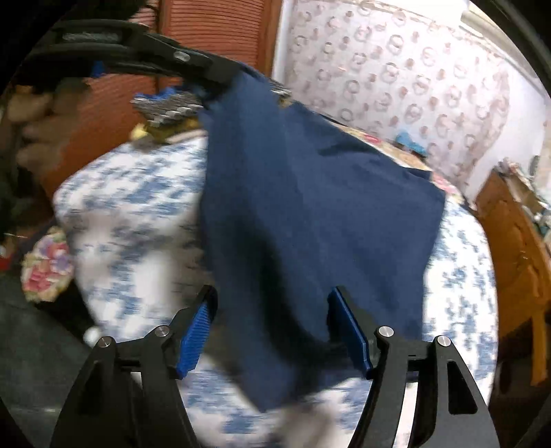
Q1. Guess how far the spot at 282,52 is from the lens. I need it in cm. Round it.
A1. Around 163 cm.

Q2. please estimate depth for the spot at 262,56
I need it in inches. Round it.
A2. Around 39 in.

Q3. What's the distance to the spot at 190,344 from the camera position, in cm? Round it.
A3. Around 7 cm.

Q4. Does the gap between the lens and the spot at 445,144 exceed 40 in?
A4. Yes.

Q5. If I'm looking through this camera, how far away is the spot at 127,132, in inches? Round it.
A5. Around 27 in.

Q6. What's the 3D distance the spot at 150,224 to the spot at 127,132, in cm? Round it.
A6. Around 83 cm.

